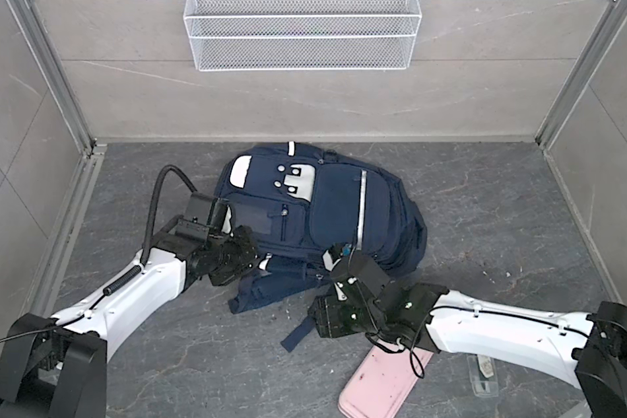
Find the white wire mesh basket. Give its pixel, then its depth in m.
(227, 34), 0.956 m
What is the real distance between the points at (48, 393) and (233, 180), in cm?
63.2
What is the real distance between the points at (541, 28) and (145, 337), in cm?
102.8
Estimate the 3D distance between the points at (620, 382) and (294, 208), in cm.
65.6
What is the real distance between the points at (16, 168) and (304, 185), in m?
0.585
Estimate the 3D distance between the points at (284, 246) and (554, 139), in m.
0.802
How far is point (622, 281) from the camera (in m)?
1.016
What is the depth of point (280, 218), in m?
0.994
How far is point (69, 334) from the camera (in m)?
0.466
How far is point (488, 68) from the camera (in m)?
1.107
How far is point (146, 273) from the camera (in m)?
0.577
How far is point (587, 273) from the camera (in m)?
1.004
